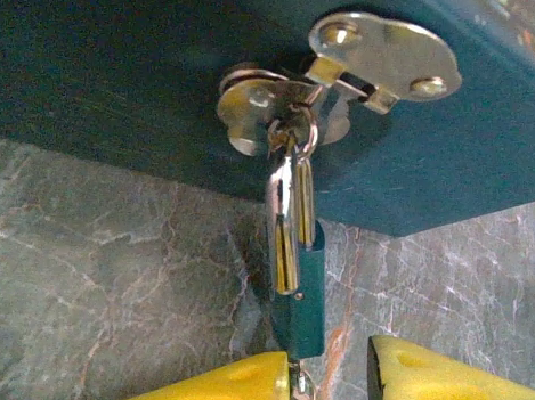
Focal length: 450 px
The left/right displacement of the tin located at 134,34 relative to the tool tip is 0.025 metres left.
